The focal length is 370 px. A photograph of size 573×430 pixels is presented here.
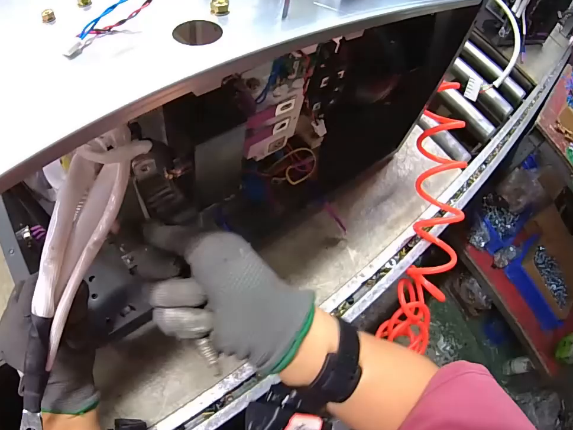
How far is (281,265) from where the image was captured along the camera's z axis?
1.422 ft

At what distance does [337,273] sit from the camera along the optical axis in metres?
0.439

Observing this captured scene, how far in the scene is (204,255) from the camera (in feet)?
0.739

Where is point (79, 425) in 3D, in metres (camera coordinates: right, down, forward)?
(-0.165, 0.177, 0.228)

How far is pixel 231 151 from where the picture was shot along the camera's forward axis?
0.284 meters

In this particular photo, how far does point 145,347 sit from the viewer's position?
35.5 centimetres

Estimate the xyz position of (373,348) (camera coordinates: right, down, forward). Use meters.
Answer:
(0.070, 0.101, 0.265)

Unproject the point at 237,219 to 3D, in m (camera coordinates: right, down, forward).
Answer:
(-0.061, 0.006, 0.448)

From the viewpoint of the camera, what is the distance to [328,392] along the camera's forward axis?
0.229 meters

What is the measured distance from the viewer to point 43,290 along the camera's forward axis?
0.632 feet

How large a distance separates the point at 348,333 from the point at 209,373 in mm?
182

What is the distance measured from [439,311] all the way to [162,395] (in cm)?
118.6

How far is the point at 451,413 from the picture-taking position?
0.201m

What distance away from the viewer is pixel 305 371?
23.5 centimetres
